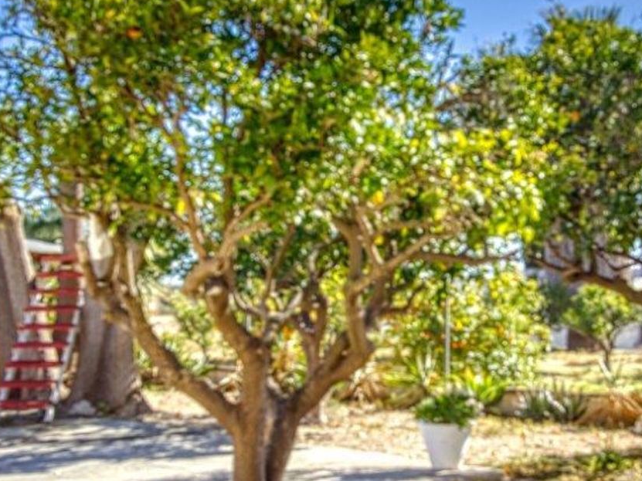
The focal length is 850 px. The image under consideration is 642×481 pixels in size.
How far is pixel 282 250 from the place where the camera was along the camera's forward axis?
4.36 metres

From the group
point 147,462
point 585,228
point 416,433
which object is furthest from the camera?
point 416,433

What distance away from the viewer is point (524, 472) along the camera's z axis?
7439 millimetres

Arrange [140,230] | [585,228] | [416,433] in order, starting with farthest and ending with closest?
[416,433] → [585,228] → [140,230]

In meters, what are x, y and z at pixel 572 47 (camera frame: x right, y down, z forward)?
(1.87, -1.43, 6.21)

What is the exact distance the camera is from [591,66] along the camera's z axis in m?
6.13

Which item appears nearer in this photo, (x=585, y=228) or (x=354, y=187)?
(x=354, y=187)

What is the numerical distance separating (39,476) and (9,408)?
3.84 meters

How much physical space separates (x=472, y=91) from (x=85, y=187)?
2.14 metres

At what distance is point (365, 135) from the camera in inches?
129

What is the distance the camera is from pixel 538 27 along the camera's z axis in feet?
21.8

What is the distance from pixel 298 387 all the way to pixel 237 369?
26.2 ft

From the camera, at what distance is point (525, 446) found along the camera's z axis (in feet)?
28.9

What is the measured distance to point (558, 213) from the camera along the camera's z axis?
20.4 ft

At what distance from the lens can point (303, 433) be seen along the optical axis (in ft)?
32.7

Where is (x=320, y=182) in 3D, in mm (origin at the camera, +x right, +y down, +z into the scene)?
(3, -222, 3303)

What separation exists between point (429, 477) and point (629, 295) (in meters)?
2.34

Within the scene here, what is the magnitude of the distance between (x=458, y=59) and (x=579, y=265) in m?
3.11

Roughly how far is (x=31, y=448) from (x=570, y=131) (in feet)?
21.0

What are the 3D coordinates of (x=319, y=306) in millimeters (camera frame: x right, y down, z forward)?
(-2, 392, 4994)

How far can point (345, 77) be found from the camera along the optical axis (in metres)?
3.35

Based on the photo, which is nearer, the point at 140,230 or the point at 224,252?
the point at 224,252
